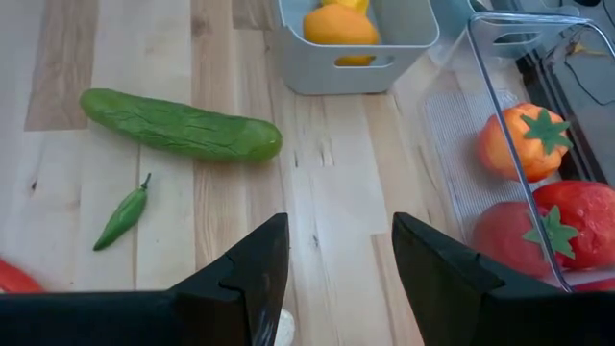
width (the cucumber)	4.0 cm
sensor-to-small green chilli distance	24.5 cm
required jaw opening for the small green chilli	1.8 cm
